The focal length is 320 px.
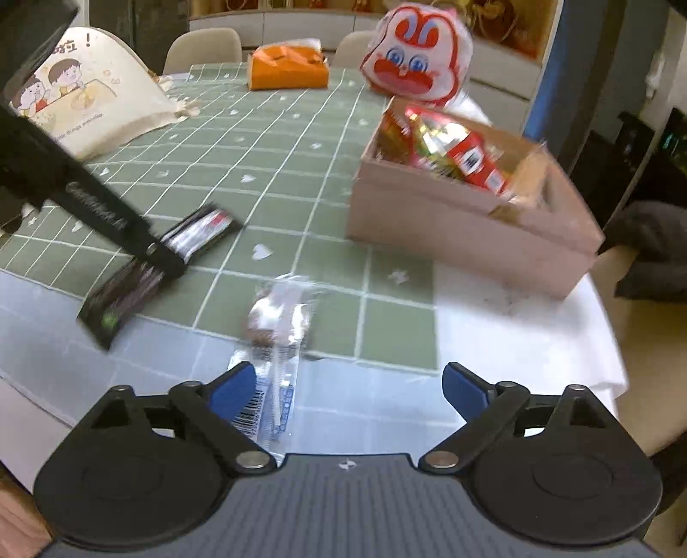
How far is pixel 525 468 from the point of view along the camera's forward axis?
0.158 ft

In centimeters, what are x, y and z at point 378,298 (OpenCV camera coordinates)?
(2.0, 0.5, 21.2)

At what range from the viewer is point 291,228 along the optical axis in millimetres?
247

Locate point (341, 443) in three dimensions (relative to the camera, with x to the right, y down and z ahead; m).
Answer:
(-0.003, 0.077, 0.148)

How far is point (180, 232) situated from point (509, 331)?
0.250m

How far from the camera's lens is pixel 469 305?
0.217m

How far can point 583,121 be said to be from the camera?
2035 mm

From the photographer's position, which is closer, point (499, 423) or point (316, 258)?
point (499, 423)

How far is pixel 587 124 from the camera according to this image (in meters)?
1.999

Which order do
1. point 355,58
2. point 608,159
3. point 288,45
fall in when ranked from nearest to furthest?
point 288,45 < point 355,58 < point 608,159

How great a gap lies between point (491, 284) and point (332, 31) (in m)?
1.427

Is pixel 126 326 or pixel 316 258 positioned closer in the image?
pixel 126 326

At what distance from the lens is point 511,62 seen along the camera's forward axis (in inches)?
39.85

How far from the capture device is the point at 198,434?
63 mm

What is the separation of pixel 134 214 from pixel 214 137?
0.973 ft

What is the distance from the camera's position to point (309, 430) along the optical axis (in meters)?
0.151

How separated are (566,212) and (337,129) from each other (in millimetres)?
304
